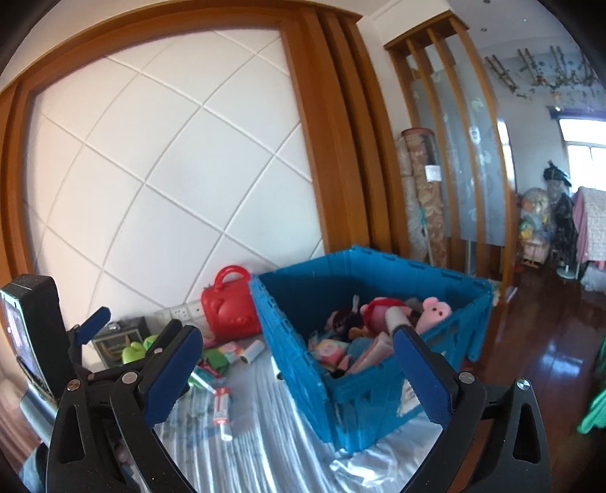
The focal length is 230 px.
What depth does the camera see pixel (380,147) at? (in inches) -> Approximately 40.7 in
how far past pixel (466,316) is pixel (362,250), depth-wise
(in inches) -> Approximately 18.8 in
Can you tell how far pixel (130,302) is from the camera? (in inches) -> Approximately 32.6 in
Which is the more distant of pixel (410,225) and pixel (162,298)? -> Pixel (410,225)
